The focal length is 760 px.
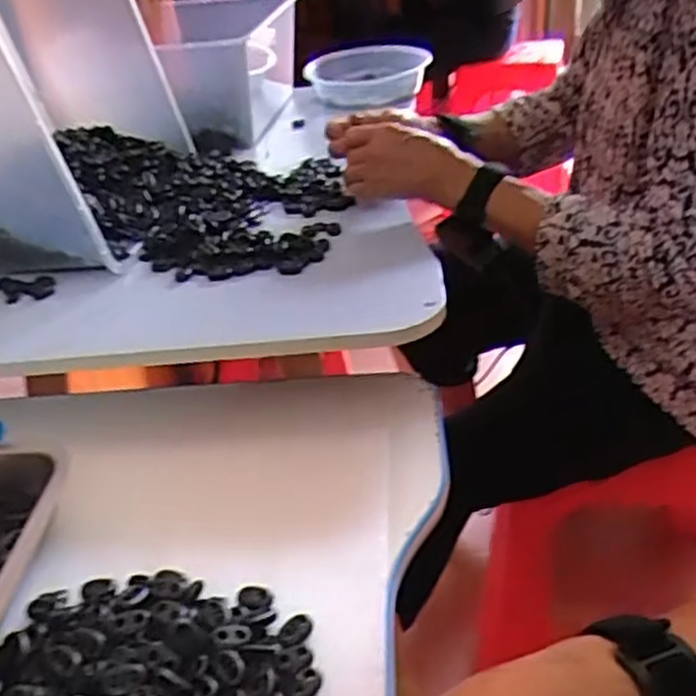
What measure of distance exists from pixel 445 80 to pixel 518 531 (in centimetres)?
190.8

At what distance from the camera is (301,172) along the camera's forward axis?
2.970ft

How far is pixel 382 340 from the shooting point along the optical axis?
0.561 m

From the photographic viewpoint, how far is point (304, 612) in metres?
0.428

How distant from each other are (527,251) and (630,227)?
0.387 feet

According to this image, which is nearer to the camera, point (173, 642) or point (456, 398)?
point (173, 642)

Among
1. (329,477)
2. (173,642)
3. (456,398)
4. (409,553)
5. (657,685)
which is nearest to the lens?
(657,685)

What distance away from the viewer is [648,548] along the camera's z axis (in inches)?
48.78

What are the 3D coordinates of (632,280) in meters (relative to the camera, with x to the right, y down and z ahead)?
(0.242, -0.058, 0.655)

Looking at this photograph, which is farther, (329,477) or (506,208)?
(506,208)

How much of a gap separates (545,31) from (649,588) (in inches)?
70.08

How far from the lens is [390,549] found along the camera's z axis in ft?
1.566

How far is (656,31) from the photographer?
25.00 inches

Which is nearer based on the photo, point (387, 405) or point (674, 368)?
point (387, 405)

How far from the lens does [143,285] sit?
0.705 metres

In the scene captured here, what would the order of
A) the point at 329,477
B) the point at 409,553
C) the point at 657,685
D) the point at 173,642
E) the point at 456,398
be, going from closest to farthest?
the point at 657,685 < the point at 173,642 < the point at 409,553 < the point at 329,477 < the point at 456,398

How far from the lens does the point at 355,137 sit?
2.510 feet

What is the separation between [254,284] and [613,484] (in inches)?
16.85

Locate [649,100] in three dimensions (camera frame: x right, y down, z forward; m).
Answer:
(0.255, -0.209, 0.652)

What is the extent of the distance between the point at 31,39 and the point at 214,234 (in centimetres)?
53.3

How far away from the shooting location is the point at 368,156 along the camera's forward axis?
0.748 m

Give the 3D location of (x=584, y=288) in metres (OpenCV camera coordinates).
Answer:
(0.211, -0.053, 0.687)

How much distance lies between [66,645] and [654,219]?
0.531 m
